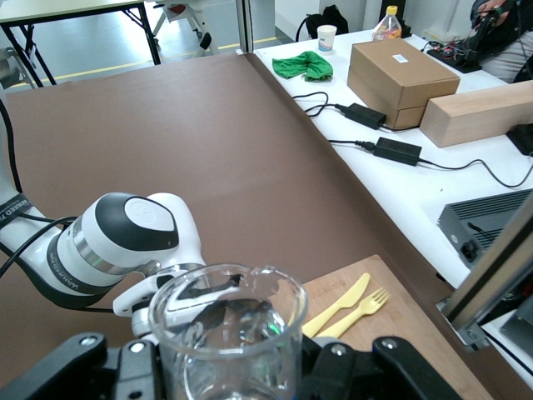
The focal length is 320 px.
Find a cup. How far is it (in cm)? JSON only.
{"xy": [226, 321], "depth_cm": 14.5}
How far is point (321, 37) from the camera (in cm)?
120.2
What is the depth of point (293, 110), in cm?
96.4
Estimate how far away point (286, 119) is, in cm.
92.9
